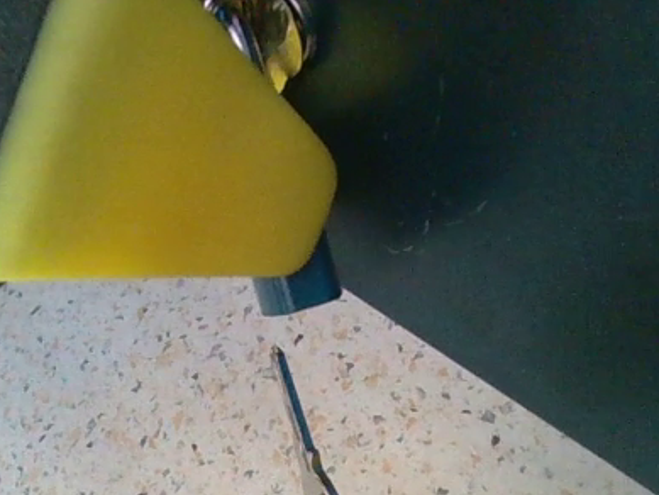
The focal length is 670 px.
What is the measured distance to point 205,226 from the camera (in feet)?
0.233

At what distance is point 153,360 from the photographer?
19.7 cm

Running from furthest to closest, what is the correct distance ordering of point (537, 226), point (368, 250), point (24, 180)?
1. point (368, 250)
2. point (537, 226)
3. point (24, 180)

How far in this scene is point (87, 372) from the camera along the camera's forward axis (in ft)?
0.674

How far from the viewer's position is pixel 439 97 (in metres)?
0.083

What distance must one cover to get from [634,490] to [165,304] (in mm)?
140

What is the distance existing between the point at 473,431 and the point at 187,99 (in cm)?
11.3

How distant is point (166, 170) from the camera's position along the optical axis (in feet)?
0.214

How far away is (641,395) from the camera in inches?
2.97

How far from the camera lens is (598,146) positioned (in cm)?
7.0

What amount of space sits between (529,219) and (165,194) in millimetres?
42

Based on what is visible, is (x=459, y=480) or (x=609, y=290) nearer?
(x=609, y=290)

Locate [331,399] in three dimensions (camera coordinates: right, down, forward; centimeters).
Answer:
(0.0, 3.9, 16.9)

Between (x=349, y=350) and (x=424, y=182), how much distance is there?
91 millimetres

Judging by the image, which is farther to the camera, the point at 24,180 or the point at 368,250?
the point at 368,250

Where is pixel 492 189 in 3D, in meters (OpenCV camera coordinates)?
(0.020, -0.007, 0.082)

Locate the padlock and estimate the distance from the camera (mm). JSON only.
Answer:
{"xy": [299, 289], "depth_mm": 88}

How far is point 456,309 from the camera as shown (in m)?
0.094

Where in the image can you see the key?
[299, 419]
